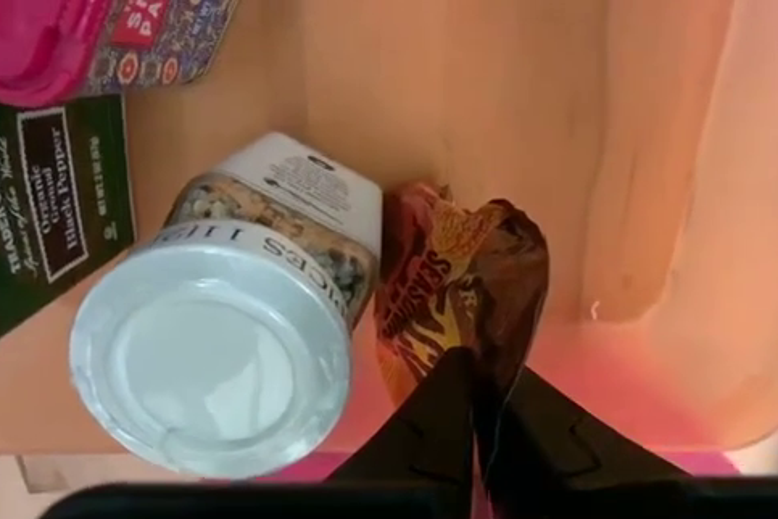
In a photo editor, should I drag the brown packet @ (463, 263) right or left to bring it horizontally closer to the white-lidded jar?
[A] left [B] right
A
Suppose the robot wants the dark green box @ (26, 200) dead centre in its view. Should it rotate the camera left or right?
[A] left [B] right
A
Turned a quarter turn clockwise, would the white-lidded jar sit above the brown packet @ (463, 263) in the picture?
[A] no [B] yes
B
